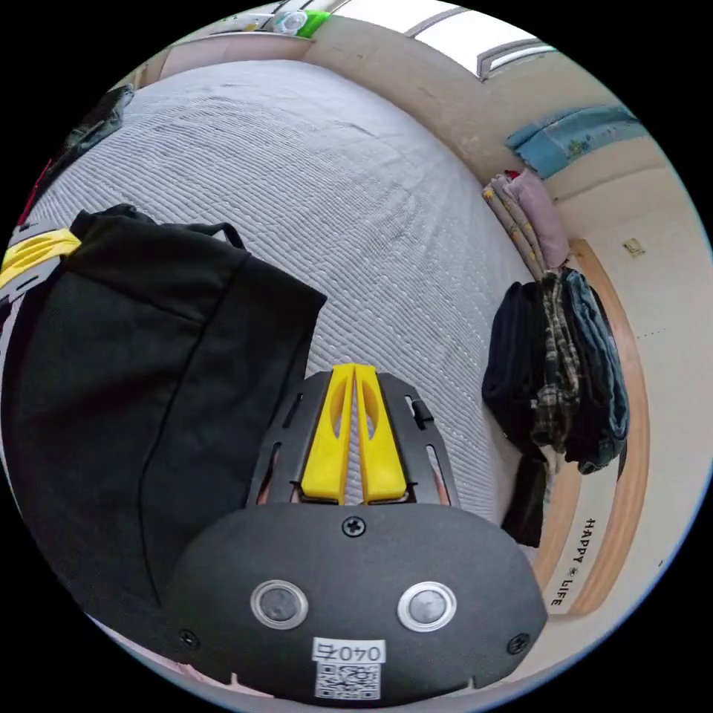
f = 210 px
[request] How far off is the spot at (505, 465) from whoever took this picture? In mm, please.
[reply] About 410 millimeters
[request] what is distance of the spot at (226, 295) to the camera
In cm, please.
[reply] About 13 centimeters
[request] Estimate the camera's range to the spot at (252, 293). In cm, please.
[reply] About 15 centimeters
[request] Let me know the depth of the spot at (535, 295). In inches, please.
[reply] About 15 inches
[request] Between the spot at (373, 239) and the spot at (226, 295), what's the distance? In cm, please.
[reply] About 24 centimeters
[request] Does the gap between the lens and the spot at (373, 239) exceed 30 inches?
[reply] No
